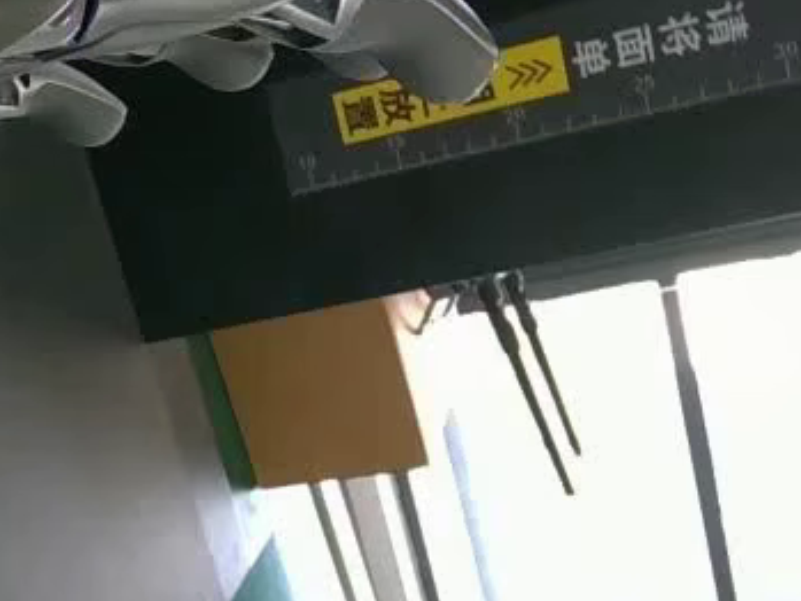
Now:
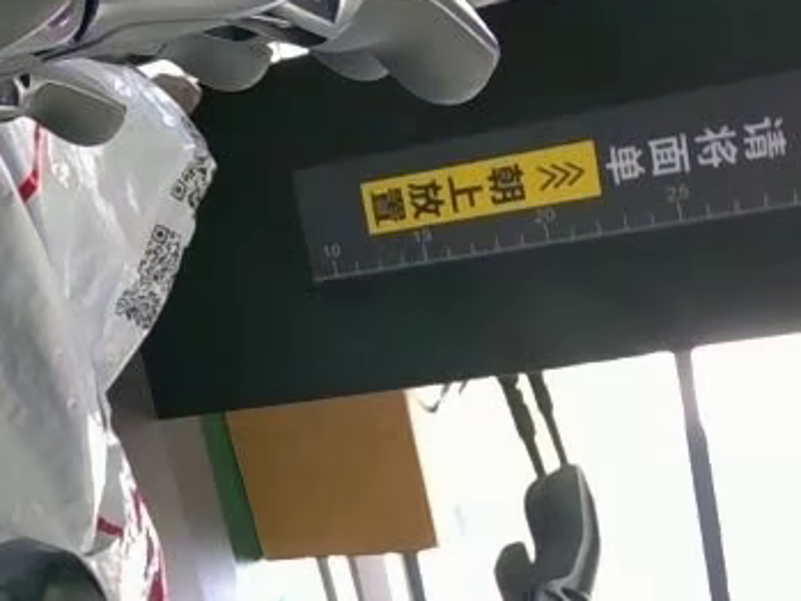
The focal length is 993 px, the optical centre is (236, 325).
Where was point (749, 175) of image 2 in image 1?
[712, 61]
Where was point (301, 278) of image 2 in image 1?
[279, 192]
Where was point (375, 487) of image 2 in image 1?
[363, 409]
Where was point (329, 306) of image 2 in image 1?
[307, 218]
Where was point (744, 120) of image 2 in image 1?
[707, 6]
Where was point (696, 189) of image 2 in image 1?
[662, 78]
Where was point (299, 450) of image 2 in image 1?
[287, 376]
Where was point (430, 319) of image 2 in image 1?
[407, 226]
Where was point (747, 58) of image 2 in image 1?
out of view
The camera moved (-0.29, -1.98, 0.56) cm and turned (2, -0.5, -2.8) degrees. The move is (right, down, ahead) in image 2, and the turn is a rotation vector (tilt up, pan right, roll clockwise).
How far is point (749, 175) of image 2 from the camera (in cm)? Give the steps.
Match in image 1: (712, 61)
Lens distortion: small
Without the rotation = (712, 61) rotated by (-2, 0.5, 2.8) degrees = (730, 120)
Parallax in y = 120 - 175 = -55 px
Pixels from centre = 120 - 325 = -205 px
Depth = (focal length · move down - pixels from centre · move ahead) / parallax = (993 · (-1.98) - (-205) · 0.56) / (-55) = (-1966.14 - (-114.8)) / (-55) = -1851.34 / (-55) = 33.7 cm
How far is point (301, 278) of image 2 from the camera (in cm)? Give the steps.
Match in image 1: (279, 192)
Lens distortion: small
Without the rotation = (279, 192) rotated by (-2, 0.5, 2.8) degrees = (293, 230)
Parallax in y = 230 - 278 = -48 px
Pixels from centre = 230 - 325 = -95 px
Depth = (focal length · move down - pixels from centre · move ahead) / parallax = (993 · (-1.98) - (-95) · 0.56) / (-48) = (-1966.14 - (-53.2)) / (-48) = -1912.94 / (-48) = 39.9 cm
